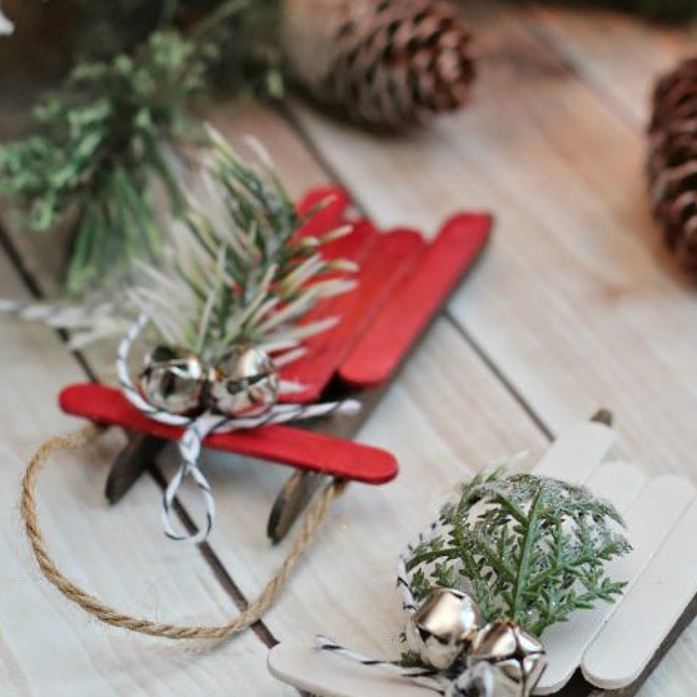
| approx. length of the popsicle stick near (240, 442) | 6 cm |
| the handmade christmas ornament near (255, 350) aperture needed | 6 cm |
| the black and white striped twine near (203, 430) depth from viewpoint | 37 cm |
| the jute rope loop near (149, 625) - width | 5 cm |
